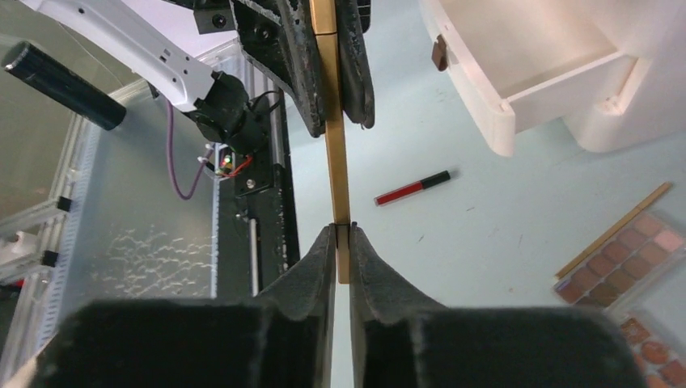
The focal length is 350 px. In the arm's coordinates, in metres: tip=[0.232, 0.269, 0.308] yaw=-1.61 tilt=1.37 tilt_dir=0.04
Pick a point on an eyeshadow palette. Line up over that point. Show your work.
Eyeshadow palette: pixel (646, 242)
Going straight down, the gripper lands at: (433, 318)
Offset right in the image ≈ 0.223 m
Offset up in the image ≈ 0.063 m
Image right, in the arm's axes = (cos(yaw), sin(yaw)) = (cos(-1.61), sin(-1.61)) = (-0.039, -0.999)
Image up, in the arm's axes = (-sin(yaw), cos(yaw)) = (0.999, -0.039)
Move = offset right × image right + offset up × image up = 0.223 × (-0.039, -0.999) + 0.063 × (0.999, -0.039) = (0.054, -0.225) m
Target = tip + move = (0.232, 0.269) + (0.054, -0.225) = (0.286, 0.044) m
Distance to move = √(0.054² + (-0.225)²) = 0.231 m
Already lined up (within 0.02 m)? 0.231 ≥ 0.02, so no
